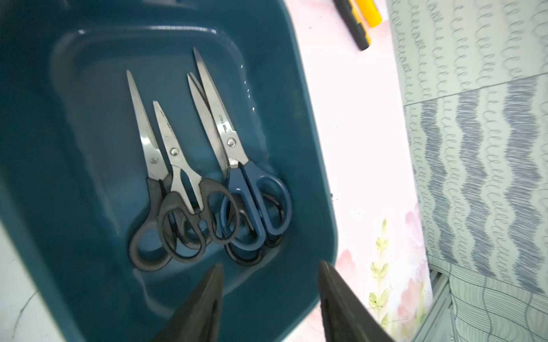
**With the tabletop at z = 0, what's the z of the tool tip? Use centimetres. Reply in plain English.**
The tool tip's height over the tabletop is 9.3 centimeters.

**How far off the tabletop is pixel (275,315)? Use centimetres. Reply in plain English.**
Relative to the tabletop, the height of pixel (275,315) is 5.3 centimeters.

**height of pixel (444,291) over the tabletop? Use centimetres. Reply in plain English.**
Pixel (444,291) is 0.0 centimeters above the tabletop.

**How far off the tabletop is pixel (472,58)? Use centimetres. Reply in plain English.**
Pixel (472,58) is 6.9 centimeters above the tabletop.

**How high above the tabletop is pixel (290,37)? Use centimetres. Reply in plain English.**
Measured up from the tabletop, pixel (290,37) is at 6.7 centimeters.

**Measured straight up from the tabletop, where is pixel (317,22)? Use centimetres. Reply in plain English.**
Pixel (317,22) is 0.0 centimeters above the tabletop.

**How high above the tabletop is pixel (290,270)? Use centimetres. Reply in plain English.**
Relative to the tabletop, the height of pixel (290,270) is 3.5 centimeters.

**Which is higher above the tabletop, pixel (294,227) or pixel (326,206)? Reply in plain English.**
Of pixel (294,227) and pixel (326,206), pixel (326,206) is higher.

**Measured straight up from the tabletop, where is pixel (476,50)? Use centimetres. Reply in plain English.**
Pixel (476,50) is 7.4 centimeters above the tabletop.

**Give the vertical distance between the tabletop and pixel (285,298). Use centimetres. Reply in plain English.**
Pixel (285,298) is 4.9 centimeters above the tabletop.

